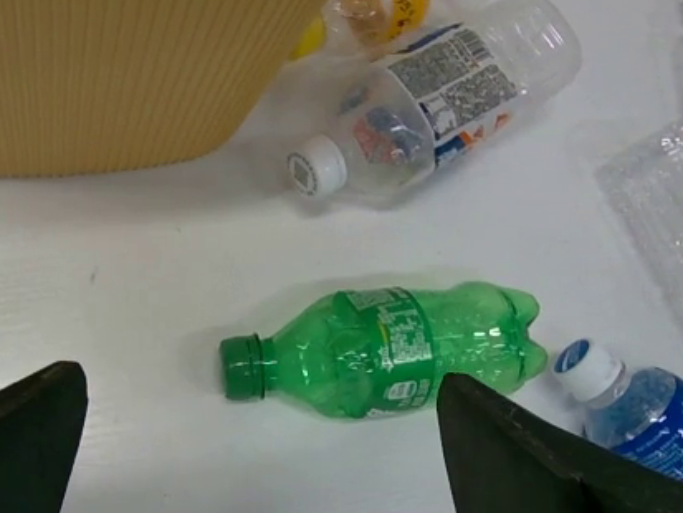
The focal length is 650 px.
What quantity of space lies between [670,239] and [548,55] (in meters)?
0.15

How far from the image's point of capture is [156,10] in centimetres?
21.0

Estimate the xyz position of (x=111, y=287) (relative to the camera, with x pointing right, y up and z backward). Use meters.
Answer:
(-0.112, -0.015, -0.308)

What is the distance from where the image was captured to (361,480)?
32.8cm

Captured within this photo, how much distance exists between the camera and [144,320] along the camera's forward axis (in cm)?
30.9

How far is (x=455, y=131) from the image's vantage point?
0.35 m

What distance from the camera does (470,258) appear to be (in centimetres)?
40.1

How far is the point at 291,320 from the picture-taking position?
340mm

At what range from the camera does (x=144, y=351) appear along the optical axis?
0.998ft

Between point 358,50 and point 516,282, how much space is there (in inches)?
6.70

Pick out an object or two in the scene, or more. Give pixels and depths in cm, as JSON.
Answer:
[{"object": "green bottle", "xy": [392, 349], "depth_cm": 29.5}]

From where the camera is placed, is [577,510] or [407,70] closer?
[577,510]

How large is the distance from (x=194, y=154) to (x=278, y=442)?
6.09 inches

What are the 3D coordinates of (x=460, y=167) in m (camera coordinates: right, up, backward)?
(0.074, 0.055, -0.420)

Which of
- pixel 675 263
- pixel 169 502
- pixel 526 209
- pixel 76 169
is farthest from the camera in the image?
pixel 675 263

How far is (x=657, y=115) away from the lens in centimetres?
51.4

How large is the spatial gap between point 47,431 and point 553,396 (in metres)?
0.33

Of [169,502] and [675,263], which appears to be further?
[675,263]
